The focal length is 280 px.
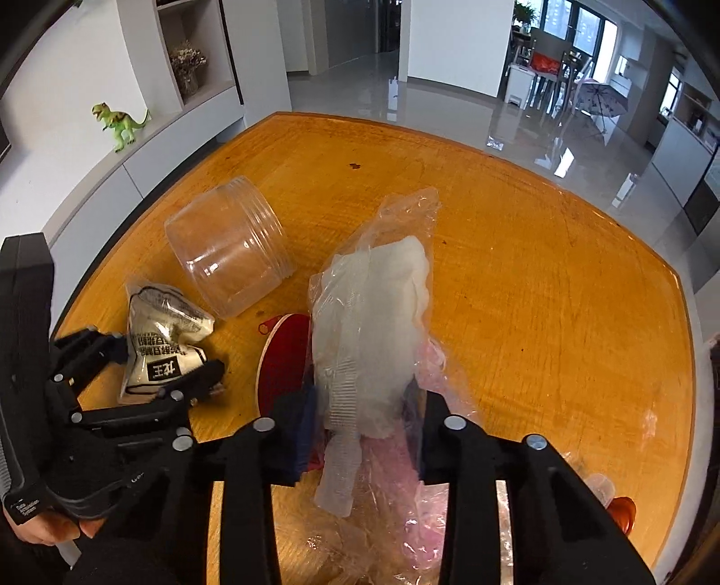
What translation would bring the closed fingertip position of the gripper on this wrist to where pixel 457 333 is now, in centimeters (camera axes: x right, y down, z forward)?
(6.6, -1.4, 4.9)

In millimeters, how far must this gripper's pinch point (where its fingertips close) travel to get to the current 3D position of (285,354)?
42

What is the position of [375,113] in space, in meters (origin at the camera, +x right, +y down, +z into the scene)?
(0.096, -1.111, 1.353)

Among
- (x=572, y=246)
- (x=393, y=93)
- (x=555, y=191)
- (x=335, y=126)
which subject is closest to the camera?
(x=572, y=246)

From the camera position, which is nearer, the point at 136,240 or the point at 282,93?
the point at 136,240

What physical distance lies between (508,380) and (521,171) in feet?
0.90

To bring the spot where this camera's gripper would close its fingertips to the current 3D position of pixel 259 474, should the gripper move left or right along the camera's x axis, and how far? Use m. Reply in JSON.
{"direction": "left", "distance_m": 0.025}

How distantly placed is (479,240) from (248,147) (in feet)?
1.05

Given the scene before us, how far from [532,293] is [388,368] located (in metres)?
0.17

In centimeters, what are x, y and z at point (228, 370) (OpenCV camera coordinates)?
(-8.8, 4.7, 16.7)

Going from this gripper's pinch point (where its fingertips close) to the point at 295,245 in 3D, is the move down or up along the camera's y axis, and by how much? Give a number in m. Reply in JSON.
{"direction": "up", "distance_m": 0.082}

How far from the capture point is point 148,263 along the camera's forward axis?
219mm

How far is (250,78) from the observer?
3.058ft

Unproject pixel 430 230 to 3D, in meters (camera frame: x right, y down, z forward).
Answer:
(0.059, -0.059, 0.218)

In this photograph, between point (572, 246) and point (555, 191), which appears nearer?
point (572, 246)

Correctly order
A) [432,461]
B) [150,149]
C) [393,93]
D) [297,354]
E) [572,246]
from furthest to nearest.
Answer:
[393,93] > [150,149] > [572,246] > [297,354] > [432,461]

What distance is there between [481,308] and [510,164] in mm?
236

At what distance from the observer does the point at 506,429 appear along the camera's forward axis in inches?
5.64

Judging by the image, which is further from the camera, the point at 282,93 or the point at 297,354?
the point at 282,93

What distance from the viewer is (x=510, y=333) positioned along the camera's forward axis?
0.18 metres

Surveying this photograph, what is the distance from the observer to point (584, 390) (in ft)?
0.49

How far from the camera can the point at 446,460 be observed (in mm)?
65

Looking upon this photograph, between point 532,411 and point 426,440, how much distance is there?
0.13 metres

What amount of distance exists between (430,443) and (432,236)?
0.595 feet

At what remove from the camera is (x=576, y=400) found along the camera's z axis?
0.15 metres

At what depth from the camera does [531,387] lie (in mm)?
156

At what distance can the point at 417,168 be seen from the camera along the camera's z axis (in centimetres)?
27.3
